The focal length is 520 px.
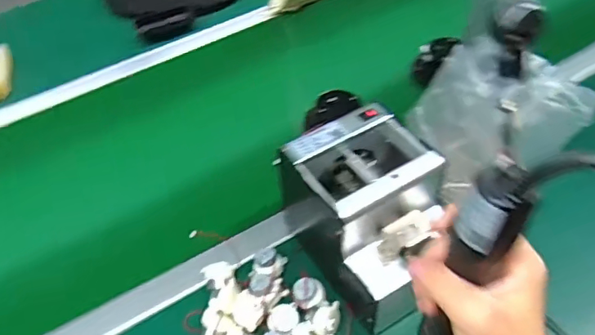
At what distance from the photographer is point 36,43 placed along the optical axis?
982mm

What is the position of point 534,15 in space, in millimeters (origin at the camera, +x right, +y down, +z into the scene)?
(102, -66, 228)

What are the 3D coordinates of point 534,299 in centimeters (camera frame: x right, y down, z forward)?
(16.1, 9.0, 36.7)

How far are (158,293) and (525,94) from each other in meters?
0.468

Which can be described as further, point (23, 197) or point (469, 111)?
point (23, 197)

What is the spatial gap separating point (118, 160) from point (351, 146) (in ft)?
1.810

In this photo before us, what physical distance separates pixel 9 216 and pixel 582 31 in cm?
194.0

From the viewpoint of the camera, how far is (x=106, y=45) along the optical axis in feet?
3.430

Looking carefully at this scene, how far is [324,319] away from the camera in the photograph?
0.540 m

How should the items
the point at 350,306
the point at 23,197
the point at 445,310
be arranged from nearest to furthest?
the point at 445,310 < the point at 350,306 < the point at 23,197

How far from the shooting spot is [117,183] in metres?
0.957

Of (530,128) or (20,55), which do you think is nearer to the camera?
(530,128)

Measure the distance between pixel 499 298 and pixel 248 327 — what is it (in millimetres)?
274

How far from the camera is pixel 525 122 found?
581 mm

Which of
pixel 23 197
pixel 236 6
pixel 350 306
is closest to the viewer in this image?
pixel 350 306

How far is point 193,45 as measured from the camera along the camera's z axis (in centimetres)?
95.6

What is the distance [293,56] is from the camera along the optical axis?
1.056 metres

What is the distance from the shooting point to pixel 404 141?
549 mm

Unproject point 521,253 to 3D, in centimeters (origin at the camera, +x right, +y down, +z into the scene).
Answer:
(15.1, 5.8, 36.4)

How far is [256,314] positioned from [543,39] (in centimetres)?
195.8

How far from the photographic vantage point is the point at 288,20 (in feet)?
3.333

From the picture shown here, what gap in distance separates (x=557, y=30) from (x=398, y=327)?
70.47 inches

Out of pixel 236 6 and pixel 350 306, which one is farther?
pixel 236 6
